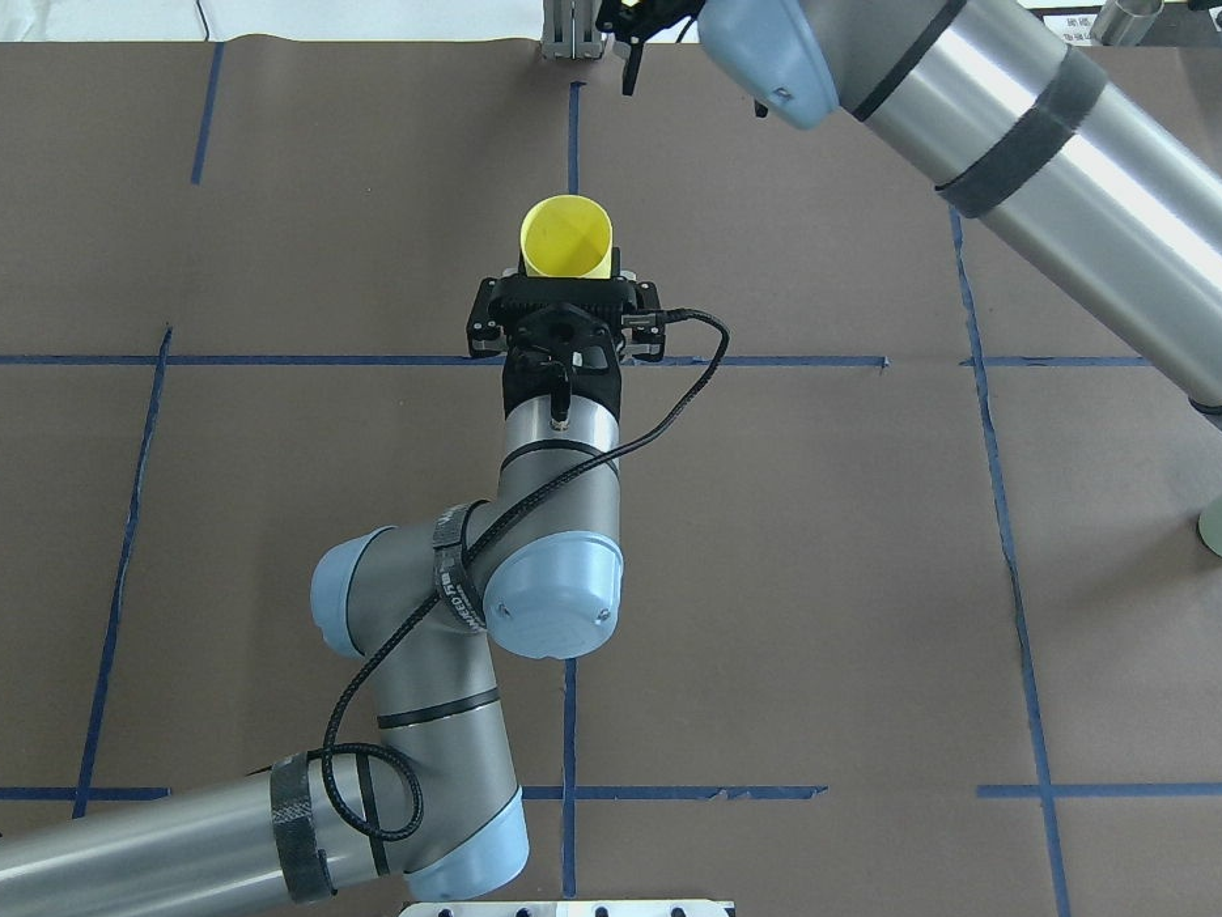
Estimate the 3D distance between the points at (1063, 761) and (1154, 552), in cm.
21.5
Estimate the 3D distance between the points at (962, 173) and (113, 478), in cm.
77.1
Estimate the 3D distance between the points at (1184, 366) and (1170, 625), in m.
0.495
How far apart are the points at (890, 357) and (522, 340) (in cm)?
48.5
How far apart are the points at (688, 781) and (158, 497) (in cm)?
54.1
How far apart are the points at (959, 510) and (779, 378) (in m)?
0.208
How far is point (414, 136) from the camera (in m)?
0.989
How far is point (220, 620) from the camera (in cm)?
80.3
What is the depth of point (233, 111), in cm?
99.1
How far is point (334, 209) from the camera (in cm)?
95.9
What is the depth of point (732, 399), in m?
0.886
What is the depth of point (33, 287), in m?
0.928
